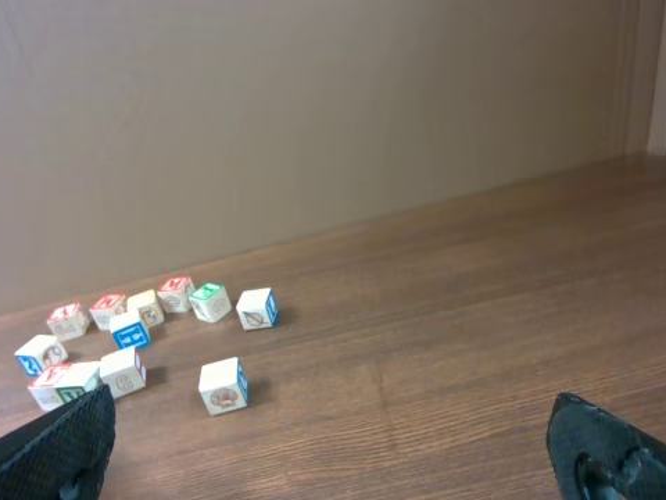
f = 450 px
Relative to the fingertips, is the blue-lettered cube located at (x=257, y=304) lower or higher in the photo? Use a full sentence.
The blue-lettered cube located at (x=257, y=304) is higher in the photo.

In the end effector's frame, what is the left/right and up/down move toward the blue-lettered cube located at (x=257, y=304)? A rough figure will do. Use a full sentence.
To center the blue-lettered cube located at (x=257, y=304) on the tool axis, the gripper moves 8 cm left and 16 cm down.

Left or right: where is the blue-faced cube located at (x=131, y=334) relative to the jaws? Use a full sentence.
The lateral correction needed for the blue-faced cube located at (x=131, y=334) is to the left.

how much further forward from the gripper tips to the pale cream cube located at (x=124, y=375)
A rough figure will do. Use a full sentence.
Ignoring sideways offset, the pale cream cube located at (x=124, y=375) is ahead of the fingertips along the gripper's pointing direction by 24 cm.

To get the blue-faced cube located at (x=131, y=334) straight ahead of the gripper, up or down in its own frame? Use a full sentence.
In the gripper's frame, pointing straight at the blue-faced cube located at (x=131, y=334) requires the gripper to move down.

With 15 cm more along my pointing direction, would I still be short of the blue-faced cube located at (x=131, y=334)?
yep

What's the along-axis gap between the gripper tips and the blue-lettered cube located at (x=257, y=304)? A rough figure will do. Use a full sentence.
The forward offset of the blue-lettered cube located at (x=257, y=304) from the gripper's fingertips along the approach axis is 31 cm.

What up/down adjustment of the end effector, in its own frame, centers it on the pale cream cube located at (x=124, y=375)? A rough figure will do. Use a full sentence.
The gripper's vertical error to the pale cream cube located at (x=124, y=375), expressed in its own frame, is 20 cm down.

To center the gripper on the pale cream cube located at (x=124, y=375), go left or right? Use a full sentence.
For alignment with the pale cream cube located at (x=124, y=375), the direction of travel is left.

